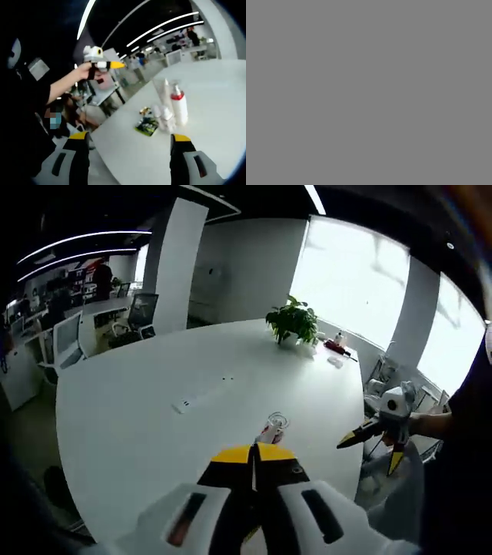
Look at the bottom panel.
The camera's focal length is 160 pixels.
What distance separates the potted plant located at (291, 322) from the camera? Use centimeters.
100.6 centimeters
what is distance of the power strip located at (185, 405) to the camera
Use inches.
18.8 inches
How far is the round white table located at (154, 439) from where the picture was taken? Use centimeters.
34.3 centimeters
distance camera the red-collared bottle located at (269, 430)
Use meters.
0.243 meters
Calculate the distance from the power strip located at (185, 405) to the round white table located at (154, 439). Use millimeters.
158 millimeters
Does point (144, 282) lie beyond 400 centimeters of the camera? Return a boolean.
false
